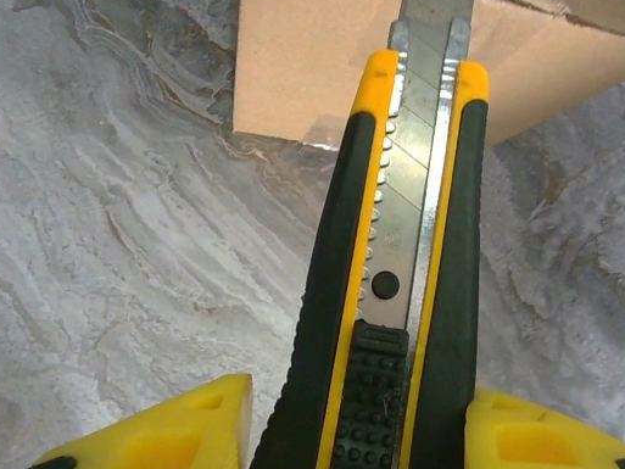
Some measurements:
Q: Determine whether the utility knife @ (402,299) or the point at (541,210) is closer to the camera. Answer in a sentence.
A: Between the utility knife @ (402,299) and the point at (541,210), the one closer to the camera is the utility knife @ (402,299).
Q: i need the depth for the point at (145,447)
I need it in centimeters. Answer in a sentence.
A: Seen from the camera, the point at (145,447) lies at a depth of 7.0 cm.
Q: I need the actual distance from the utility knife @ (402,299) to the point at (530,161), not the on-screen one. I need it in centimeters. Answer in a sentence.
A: The estimated distance from the point at (530,161) to the utility knife @ (402,299) is 27.1 cm.
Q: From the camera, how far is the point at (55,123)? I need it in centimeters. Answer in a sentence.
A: The z-distance from the camera to the point at (55,123) is 25.3 cm.
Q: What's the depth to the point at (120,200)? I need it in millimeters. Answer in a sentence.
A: Looking through the camera, the point at (120,200) is about 255 mm away.
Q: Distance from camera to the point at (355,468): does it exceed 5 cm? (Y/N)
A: Y
